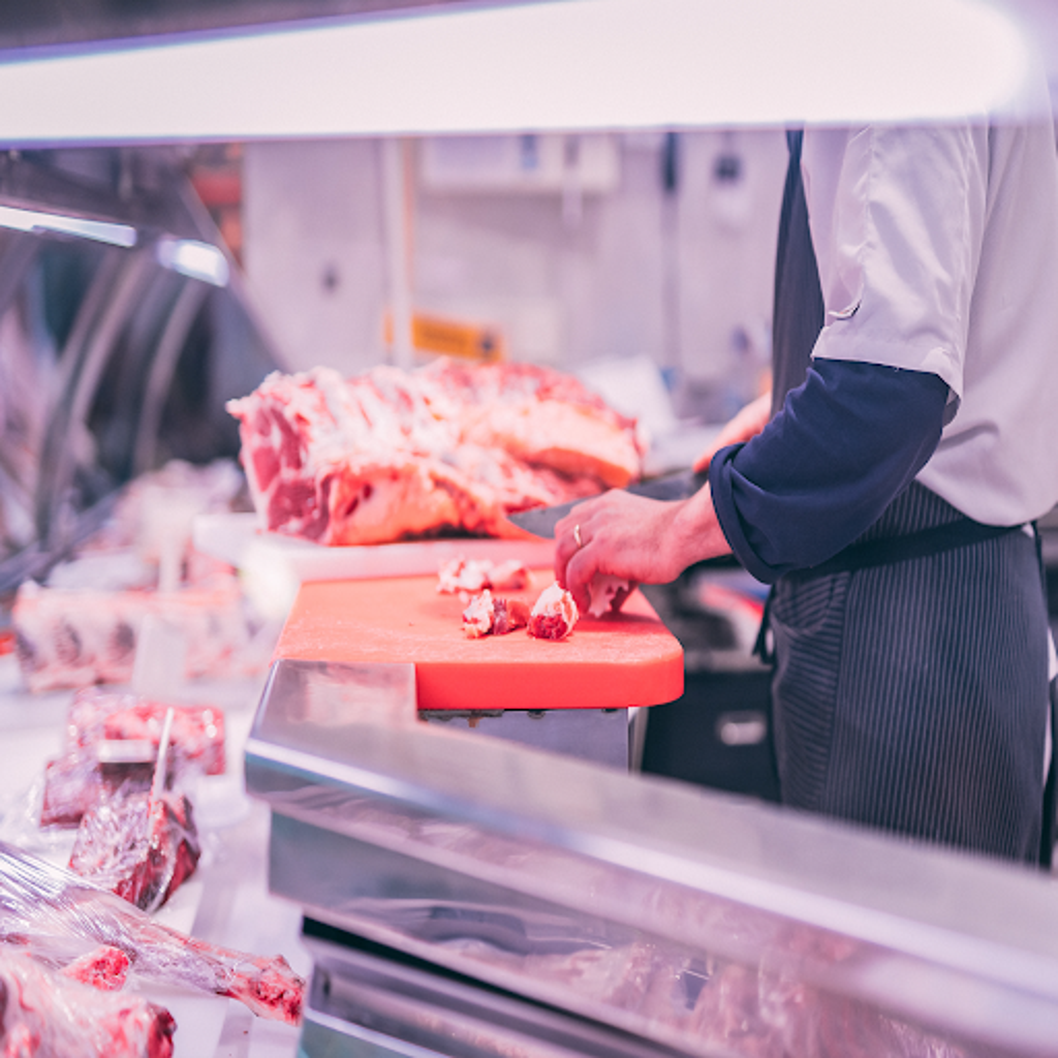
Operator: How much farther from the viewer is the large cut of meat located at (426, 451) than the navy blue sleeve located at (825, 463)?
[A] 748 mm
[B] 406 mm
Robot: B
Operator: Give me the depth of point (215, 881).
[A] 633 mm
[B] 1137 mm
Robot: B
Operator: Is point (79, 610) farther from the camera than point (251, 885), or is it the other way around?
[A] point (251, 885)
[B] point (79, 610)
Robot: B
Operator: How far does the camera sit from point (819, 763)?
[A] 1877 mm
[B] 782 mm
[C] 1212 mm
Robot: C
